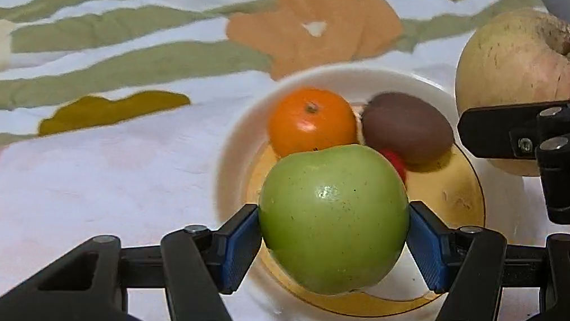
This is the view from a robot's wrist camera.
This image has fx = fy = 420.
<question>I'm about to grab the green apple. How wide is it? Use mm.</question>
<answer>48</answer>
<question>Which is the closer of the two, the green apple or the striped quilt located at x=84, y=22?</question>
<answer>green apple</answer>
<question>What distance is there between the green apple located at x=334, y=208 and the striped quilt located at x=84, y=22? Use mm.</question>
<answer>719</answer>
